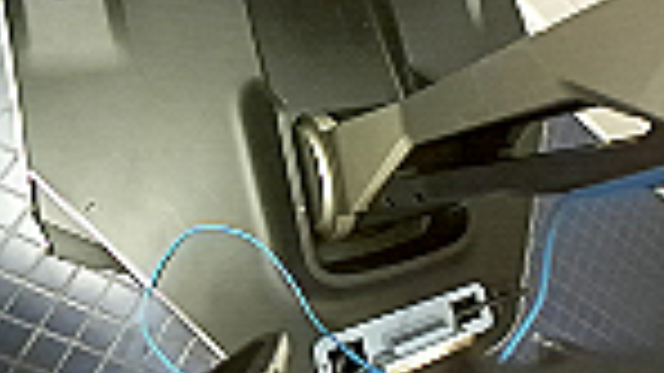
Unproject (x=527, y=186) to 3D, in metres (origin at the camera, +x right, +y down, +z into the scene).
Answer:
(0.104, 0.000, 0.215)

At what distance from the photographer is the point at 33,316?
578 millimetres

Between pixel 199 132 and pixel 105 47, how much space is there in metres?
0.119

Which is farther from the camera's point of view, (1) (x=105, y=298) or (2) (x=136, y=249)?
(1) (x=105, y=298)

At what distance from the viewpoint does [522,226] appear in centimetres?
51.2

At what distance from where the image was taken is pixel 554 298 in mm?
990

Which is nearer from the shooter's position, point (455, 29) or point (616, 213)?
point (455, 29)

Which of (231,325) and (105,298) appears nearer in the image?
(231,325)

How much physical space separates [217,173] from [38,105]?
16.4 cm

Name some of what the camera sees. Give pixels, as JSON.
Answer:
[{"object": "loose blue cable", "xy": [208, 226]}]

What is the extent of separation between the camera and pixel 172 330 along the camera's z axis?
0.653 meters

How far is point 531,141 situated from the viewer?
0.534m

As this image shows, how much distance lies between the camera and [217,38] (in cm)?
42.8

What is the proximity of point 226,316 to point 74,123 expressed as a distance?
221 mm

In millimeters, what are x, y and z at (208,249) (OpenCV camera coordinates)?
(-115, 59, 374)

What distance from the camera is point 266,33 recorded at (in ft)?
1.614

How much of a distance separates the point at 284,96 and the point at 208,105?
103 mm

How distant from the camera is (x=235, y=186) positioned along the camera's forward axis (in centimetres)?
39.5
